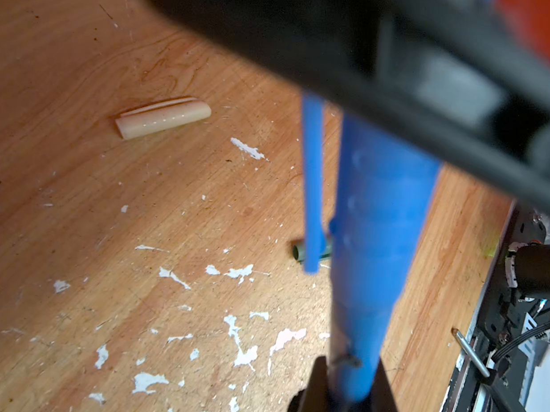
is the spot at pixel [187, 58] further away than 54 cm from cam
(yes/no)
No.

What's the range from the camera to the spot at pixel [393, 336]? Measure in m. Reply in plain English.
In camera coordinates, the spot at pixel [393, 336] has a depth of 0.27 m.

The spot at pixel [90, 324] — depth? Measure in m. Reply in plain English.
The spot at pixel [90, 324] has a depth from the camera of 0.21 m.

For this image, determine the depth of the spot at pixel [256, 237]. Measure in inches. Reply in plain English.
The distance between the lens and the spot at pixel [256, 237] is 10 in.

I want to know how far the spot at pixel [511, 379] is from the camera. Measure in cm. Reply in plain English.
Relative to the camera, the spot at pixel [511, 379] sits at a depth of 31 cm.

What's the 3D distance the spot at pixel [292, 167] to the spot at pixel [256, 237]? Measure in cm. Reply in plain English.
Measured point to point, the spot at pixel [292, 167] and the spot at pixel [256, 237] are 6 cm apart.

